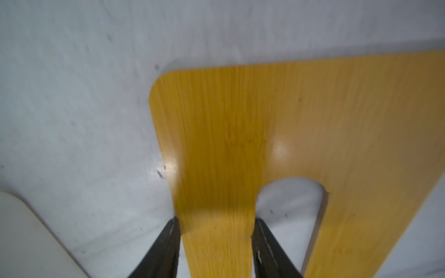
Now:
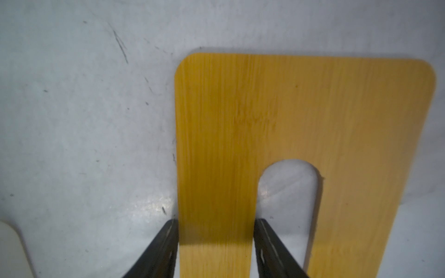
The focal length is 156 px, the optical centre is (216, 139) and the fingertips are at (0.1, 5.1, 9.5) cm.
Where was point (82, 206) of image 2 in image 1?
[75, 174]
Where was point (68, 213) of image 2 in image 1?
[63, 182]
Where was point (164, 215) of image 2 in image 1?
[161, 179]
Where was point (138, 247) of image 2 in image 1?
[142, 210]
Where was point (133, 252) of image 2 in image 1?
[138, 215]
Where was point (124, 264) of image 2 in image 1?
[132, 225]
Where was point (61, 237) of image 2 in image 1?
[65, 203]
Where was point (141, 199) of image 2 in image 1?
[133, 164]
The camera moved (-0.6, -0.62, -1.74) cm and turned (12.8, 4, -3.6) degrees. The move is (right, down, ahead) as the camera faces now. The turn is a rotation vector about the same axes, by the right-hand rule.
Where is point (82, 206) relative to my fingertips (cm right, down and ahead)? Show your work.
Same point in image 1: (75, 174)
Lens distortion: small
Without the rotation = (75, 174) rotated by (-12.8, -4, 3.6) degrees = (38, 206)
Parallax in x = 38 − 82 = -44 px
Pixels from centre = 38 − 216 = -178 px
Depth = (focal length × move right − pixels from centre × move ahead) / parallax = (156 × (-0.6) − (-178) × (-1.74)) / (-44) = (-93.6 − 309.72) / (-44) = -403.32 / (-44) = 9.2 cm
Right of the camera ≈ -7.9 cm
Down from the camera ≈ 3.7 cm
From the fingertips = (right, down, depth) − fingertips = (-7.9, 3.7, 9.2) − (0.1, 5.1, 9.5) = (-8.0, -1.4, -0.3) cm
Is that point where the fingertips would close? no
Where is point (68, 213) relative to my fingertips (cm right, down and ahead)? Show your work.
Same point in image 1: (63, 182)
Lens distortion: small
Without the rotation = (63, 182) rotated by (-12.8, -4, 3.6) degrees = (20, 216)
Parallax in x = 20 − 68 = -48 px
Pixels from centre = 20 − 216 = -196 px
Depth = (focal length × move right − pixels from centre × move ahead) / parallax = (156 × (-0.6) − (-196) × (-1.74)) / (-48) = (-93.6 − 341.04) / (-48) = -434.64 / (-48) = 9.1 cm
Right of the camera ≈ -8.7 cm
Down from the camera ≈ 4.0 cm
From the fingertips = (right, down, depth) − fingertips = (-8.7, 4.0, 9.1) − (0.1, 5.1, 9.5) = (-8.8, -1.1, -0.4) cm
Is that point where the fingertips would close? no
